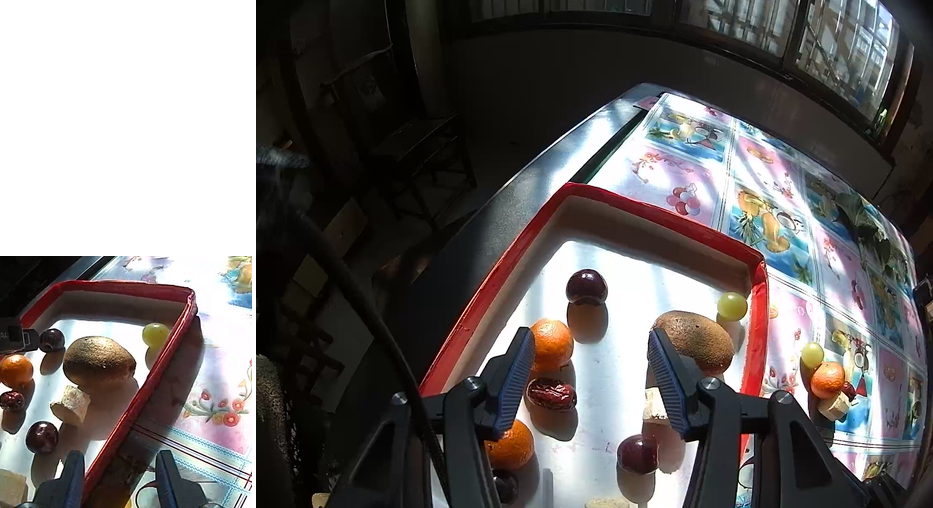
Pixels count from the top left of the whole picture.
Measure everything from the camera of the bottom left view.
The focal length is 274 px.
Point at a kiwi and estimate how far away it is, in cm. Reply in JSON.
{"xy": [99, 365], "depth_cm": 21.4}
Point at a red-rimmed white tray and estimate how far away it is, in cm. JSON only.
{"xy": [157, 369], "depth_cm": 20.1}
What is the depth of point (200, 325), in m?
0.255
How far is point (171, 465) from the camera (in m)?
0.107
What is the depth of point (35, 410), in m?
0.255
